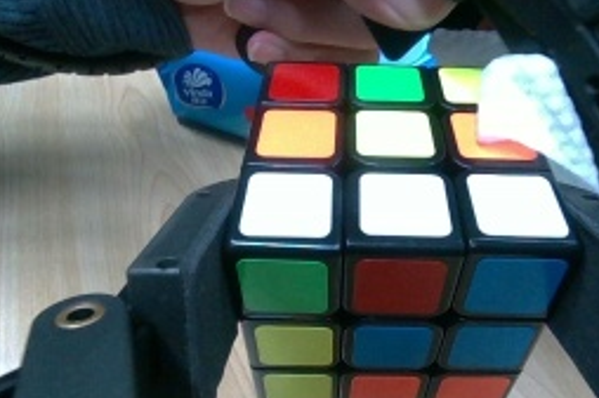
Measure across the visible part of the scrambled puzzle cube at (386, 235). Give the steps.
Physical span ≈ 5.4 cm
Opposite edges: (229, 232), (576, 240)
Apparent span = √((576 − 229)² + (240 − 232)²) = 347 px
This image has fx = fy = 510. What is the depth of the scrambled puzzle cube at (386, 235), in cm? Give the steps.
Distance from the camera = focal length × physical span ÷ apparent span = 510 × 5.4 ÷ 347 = 7.9 cm
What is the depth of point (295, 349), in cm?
9.4
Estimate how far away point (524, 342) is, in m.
0.094
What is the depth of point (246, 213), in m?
0.081
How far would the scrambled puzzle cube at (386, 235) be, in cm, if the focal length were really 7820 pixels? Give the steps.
Distance from the camera = focal length × physical span ÷ apparent span = 7820 × 5.4 ÷ 347 = 121.7 cm
